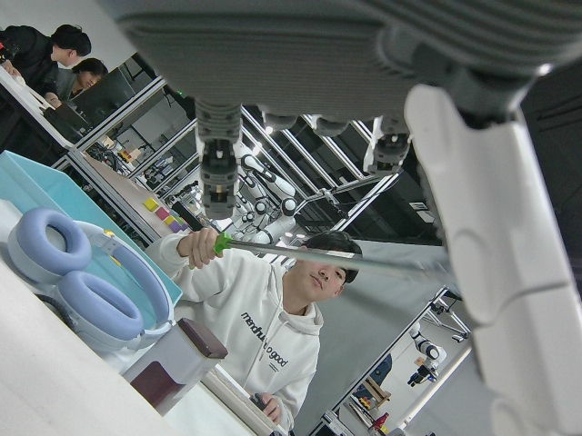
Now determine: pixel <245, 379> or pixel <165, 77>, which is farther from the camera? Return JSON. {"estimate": "pixel <245, 379>"}
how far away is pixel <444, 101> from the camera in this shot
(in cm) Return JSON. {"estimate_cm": 7.3}
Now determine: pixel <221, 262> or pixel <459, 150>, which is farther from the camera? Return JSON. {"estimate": "pixel <221, 262>"}
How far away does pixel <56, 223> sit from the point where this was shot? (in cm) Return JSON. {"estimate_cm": 47.3}
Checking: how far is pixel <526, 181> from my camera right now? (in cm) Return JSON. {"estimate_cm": 6.8}
